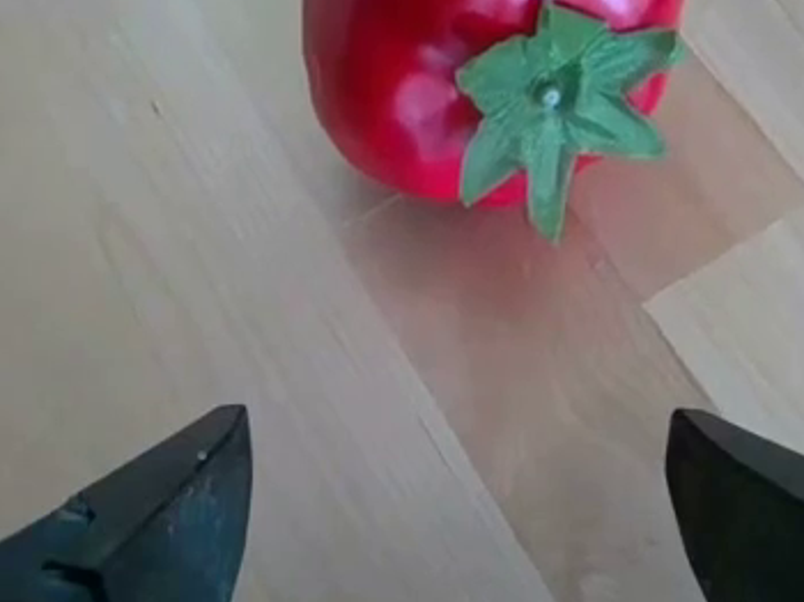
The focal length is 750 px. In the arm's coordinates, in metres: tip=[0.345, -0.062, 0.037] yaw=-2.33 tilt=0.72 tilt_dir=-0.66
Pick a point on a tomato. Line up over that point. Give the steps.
Tomato: pixel (495, 12)
Going straight down, the gripper lands at: (472, 491)
Offset right in the picture ≈ 0.006 m
Offset up in the picture ≈ 0.068 m
Picture right, in the arm's axes = (cos(yaw), sin(yaw)) = (cos(-2.33), sin(-2.33)) = (-0.688, -0.725)
Picture up, in the arm's axes = (-sin(yaw), cos(yaw)) = (0.725, -0.688)
Move = offset right × picture right + offset up × picture up = 0.006 × (-0.688, -0.725) + 0.068 × (0.725, -0.688) = (0.045, -0.051) m
Target = tip + move = (0.345, -0.062) + (0.045, -0.051) = (0.390, -0.113) m
Distance to move = √(0.045² + (-0.051)²) = 0.068 m
Already lined up (within 0.02 m)? 0.068 ≥ 0.02, so no
